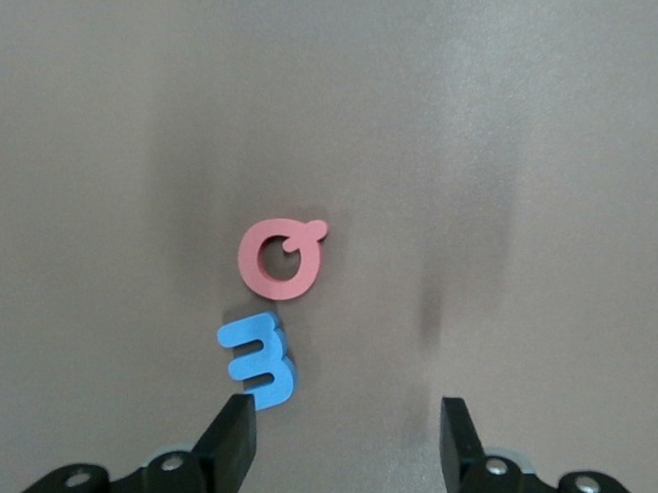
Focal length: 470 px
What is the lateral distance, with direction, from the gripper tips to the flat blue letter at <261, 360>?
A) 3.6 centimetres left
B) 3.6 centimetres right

A

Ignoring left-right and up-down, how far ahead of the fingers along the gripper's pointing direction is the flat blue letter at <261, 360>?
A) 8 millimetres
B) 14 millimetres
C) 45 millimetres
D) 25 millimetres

D

